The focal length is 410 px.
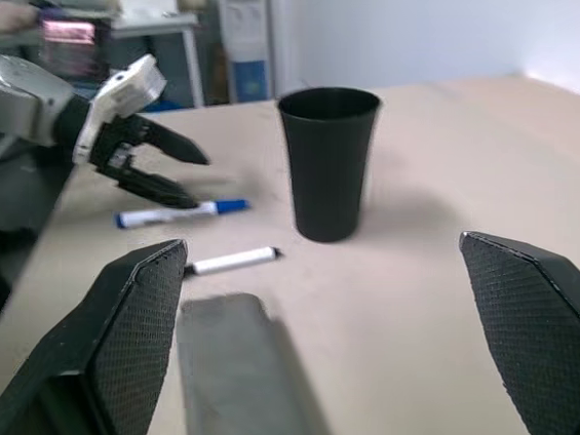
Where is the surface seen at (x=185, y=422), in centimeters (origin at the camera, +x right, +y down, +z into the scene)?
(-5.6, 11.1, 21.6)

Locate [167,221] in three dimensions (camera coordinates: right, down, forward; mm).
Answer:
(-118, 4, 395)

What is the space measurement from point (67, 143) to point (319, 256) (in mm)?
251

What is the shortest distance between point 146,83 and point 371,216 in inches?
8.94

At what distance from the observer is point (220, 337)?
0.804 ft

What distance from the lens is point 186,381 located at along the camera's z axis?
0.717 feet

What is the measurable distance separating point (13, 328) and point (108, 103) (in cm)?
18.7

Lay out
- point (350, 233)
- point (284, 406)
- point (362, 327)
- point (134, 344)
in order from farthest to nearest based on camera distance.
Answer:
1. point (350, 233)
2. point (362, 327)
3. point (284, 406)
4. point (134, 344)

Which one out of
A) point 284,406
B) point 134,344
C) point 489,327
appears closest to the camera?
point 134,344

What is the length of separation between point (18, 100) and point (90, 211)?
0.397ft

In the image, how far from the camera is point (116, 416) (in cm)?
6.2

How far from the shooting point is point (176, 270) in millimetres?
95

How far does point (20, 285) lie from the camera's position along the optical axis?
1.065 ft

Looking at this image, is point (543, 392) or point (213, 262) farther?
point (213, 262)

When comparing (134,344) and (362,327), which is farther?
(362,327)

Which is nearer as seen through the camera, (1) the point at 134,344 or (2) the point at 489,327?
(1) the point at 134,344

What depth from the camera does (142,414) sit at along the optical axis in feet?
0.231

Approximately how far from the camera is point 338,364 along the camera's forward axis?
0.248 meters

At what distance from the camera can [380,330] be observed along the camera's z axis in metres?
0.268

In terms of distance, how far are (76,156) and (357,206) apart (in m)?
0.244

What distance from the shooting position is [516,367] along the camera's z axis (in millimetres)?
77

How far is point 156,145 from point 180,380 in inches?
9.77

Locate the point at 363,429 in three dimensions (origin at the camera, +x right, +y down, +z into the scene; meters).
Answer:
(0.039, 0.112, 0.211)
